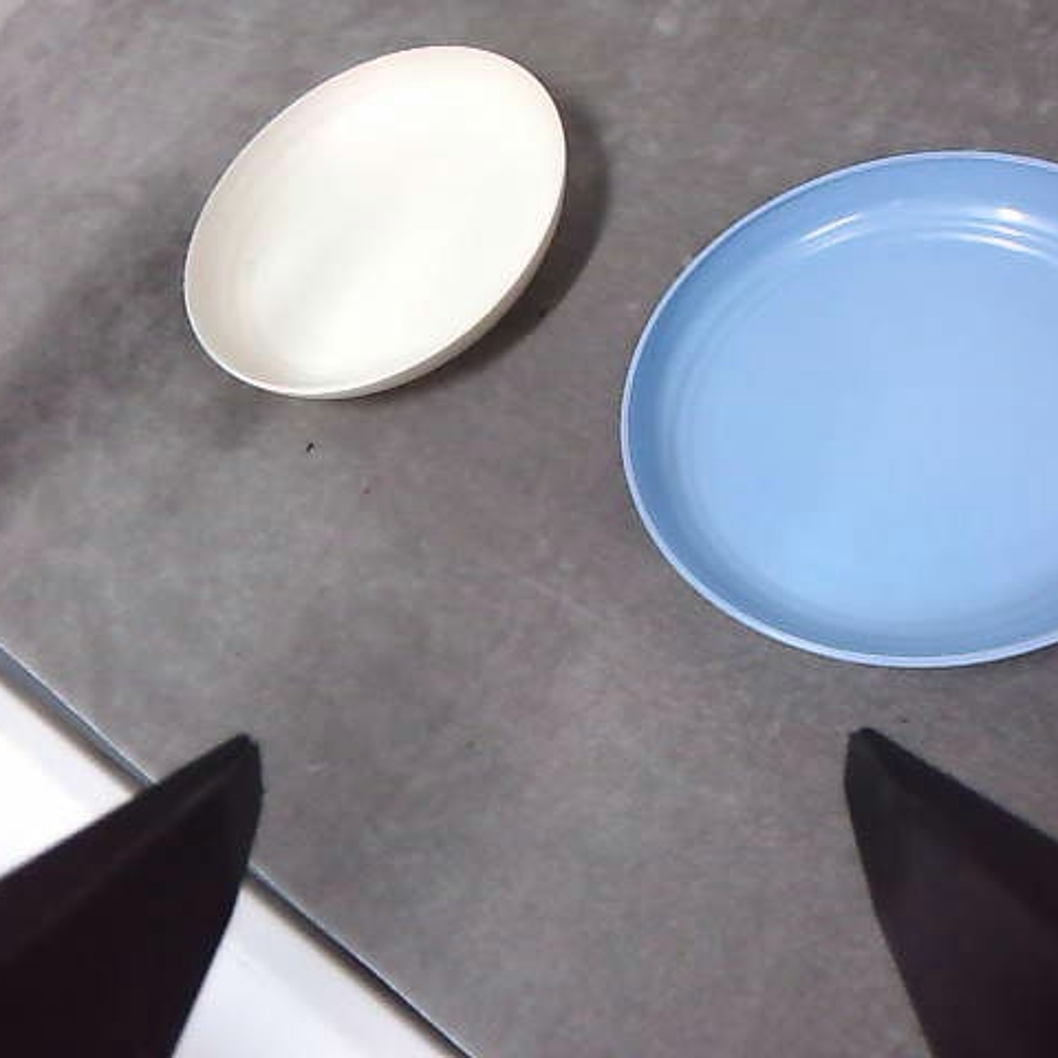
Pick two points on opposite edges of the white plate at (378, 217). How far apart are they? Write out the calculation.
True span ≈ 20.0 cm
Edge pixels: (207, 355), (551, 97)
Apparent span = √((551 - 207)² + (355 - 97)²) = 430 px
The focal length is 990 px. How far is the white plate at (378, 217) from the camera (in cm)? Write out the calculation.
Depth = focal length × true span / apparent span = 990 × 20.0 / 430 = 46.0 cm
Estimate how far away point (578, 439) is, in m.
0.405
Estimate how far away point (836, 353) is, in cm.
37.5
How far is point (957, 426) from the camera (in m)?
0.348
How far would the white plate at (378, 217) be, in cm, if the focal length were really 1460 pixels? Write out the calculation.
Depth = focal length × true span / apparent span = 1460 × 20.0 / 430 = 67.9 cm
